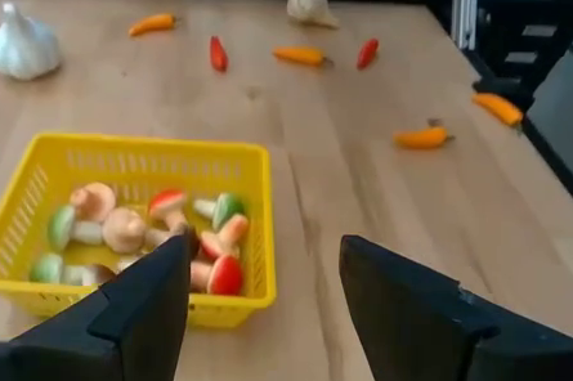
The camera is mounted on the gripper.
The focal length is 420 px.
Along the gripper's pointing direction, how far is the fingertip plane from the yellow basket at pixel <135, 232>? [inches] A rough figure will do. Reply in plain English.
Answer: About 5 inches along the axis.
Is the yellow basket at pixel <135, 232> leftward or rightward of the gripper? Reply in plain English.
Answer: That's left.
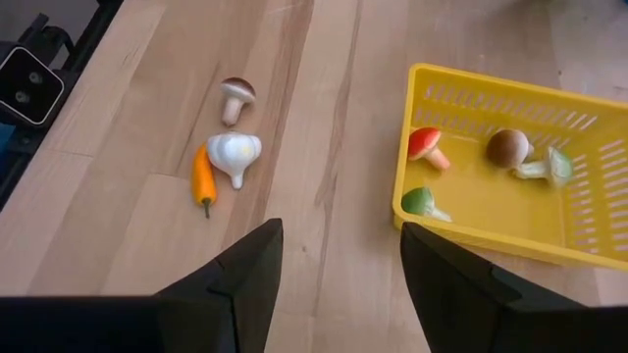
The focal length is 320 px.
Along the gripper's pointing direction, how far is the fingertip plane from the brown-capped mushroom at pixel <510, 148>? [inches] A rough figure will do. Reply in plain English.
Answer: About 5 inches along the axis.
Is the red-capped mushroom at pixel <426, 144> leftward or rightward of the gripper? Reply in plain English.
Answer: That's right.
